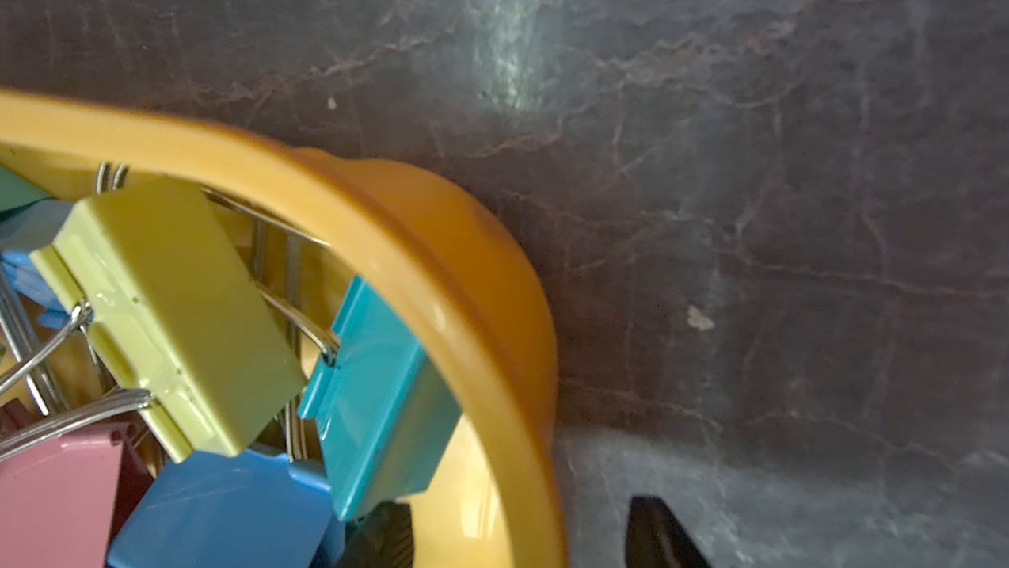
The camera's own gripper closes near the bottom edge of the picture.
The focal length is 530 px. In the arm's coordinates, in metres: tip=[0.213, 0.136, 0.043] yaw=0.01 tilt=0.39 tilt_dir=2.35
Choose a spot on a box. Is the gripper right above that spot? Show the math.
Box: at (92, 120)
Going straight down, the gripper lands at: (555, 430)
Error right in the picture ≈ -0.041 m
Error up in the picture ≈ 0.067 m
Picture right, in the arm's axes = (cos(yaw), sin(yaw)) = (cos(0.01), sin(0.01)) = (1.000, 0.010)
Picture up, in the arm's axes = (-sin(yaw), cos(yaw)) = (-0.010, 1.000)
Move = error right · picture right + error up · picture up = -0.041 · (1.000, 0.010) + 0.067 · (-0.010, 1.000) = (-0.042, 0.067) m
Target = tip + move = (0.213, 0.136) + (-0.042, 0.067) = (0.171, 0.203) m
Distance to move = √((-0.042)² + 0.067²) = 0.079 m
Lined up (within 0.02 m)? 0.079 ≥ 0.02, so no
